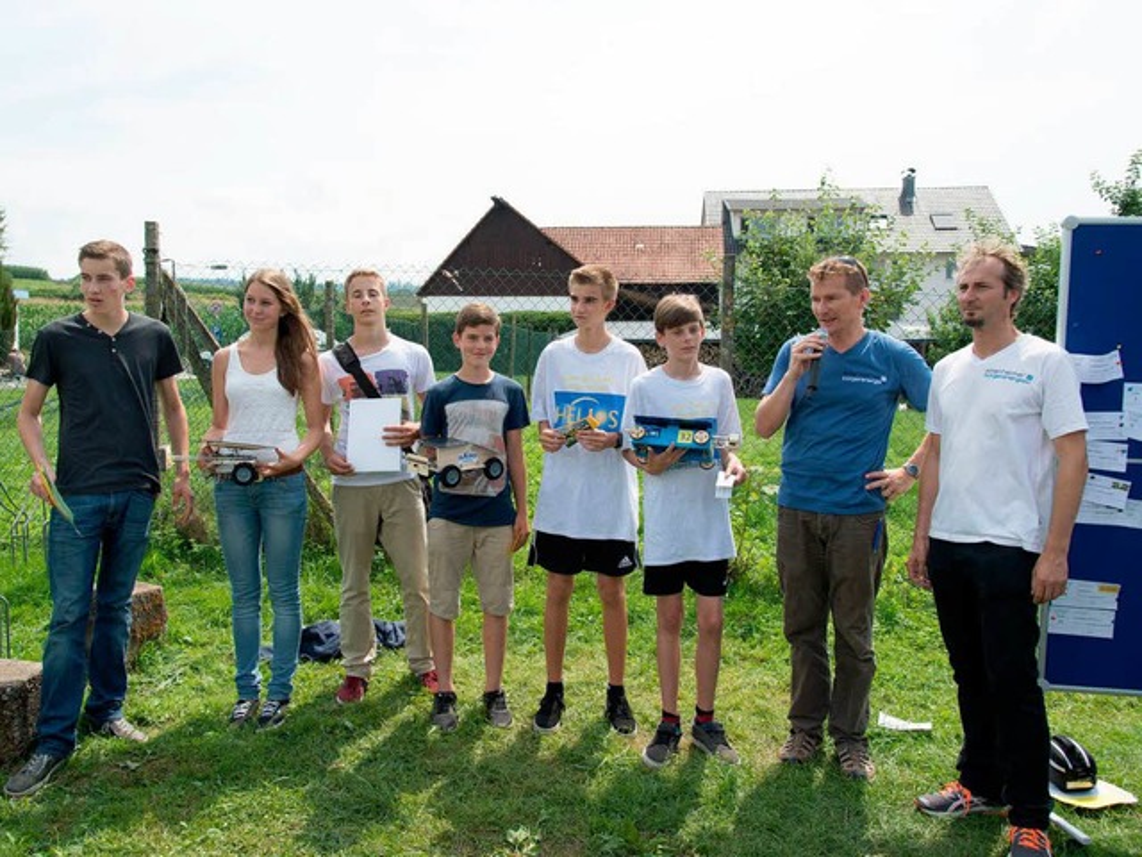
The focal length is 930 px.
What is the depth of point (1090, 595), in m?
3.47
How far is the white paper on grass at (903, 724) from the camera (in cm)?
412.5
